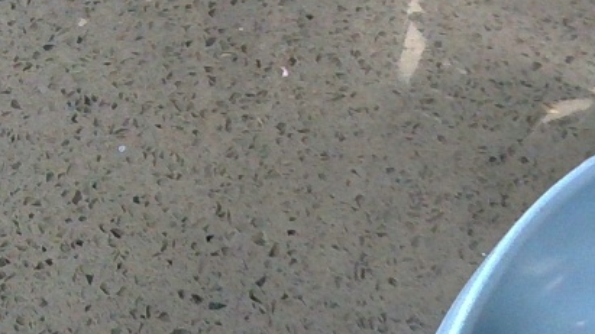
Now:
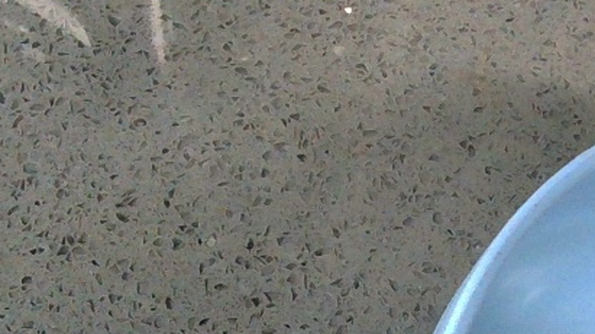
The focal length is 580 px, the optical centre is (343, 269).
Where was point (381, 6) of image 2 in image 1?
out of view
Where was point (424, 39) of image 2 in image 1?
out of view
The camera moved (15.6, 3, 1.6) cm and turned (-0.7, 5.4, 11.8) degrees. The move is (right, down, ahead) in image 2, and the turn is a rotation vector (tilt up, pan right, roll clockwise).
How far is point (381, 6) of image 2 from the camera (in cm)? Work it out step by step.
In image 1: out of view, so can't triangulate
Estimated depth: about 16.8 cm
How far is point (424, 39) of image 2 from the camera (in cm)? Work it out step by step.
In image 1: out of view, so can't triangulate
Estimated depth: about 16.6 cm
